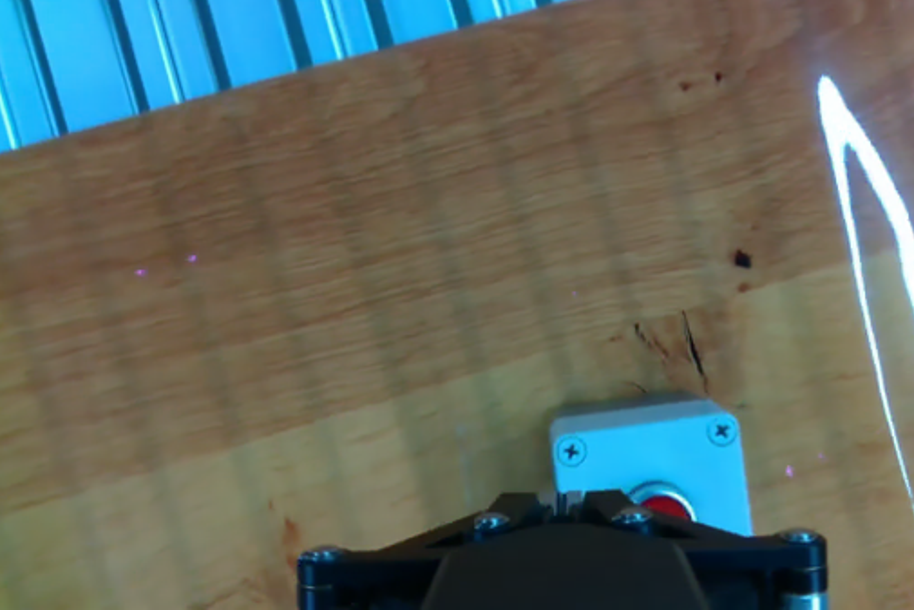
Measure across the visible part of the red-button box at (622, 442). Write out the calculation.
Actual size ≈ 8.0 cm
Endpoints: (550, 426), (744, 470)
Size in pixels = √((744 − 550)² + (470 − 426)²) = 199 px
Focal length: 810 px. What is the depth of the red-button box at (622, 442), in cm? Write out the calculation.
Distance = focal length × actual size / size in pixels = 810 × 8.0 / 199 = 32.6 cm
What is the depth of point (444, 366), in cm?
40.1
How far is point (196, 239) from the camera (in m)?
0.394
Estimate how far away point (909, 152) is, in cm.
41.2
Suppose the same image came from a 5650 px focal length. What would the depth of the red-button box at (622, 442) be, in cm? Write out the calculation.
Distance = focal length × actual size / size in pixels = 5650 × 8.0 / 199 = 227.1 cm
